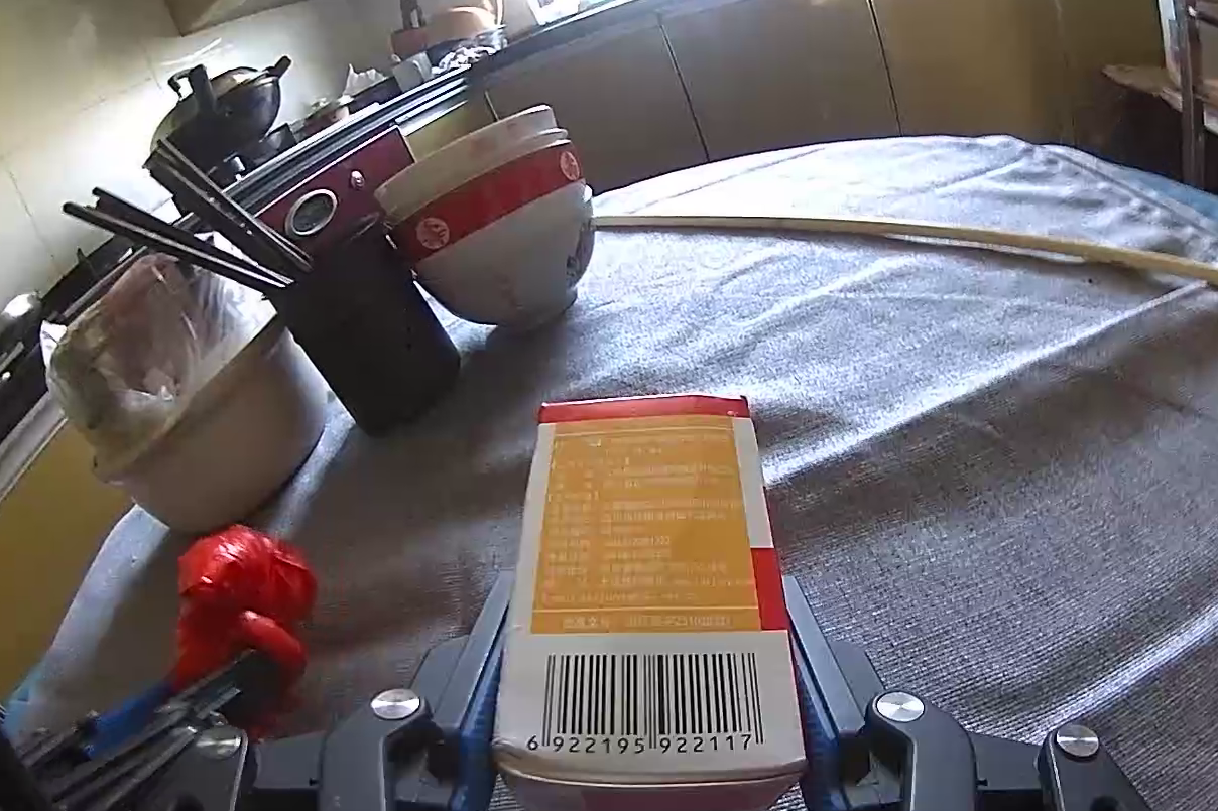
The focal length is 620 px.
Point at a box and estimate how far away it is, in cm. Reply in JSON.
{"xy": [648, 684], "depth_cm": 8.6}
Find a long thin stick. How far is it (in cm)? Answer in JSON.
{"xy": [1124, 257], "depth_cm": 21.2}
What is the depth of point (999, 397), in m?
0.19
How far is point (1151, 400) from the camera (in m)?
0.16
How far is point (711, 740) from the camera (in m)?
0.08
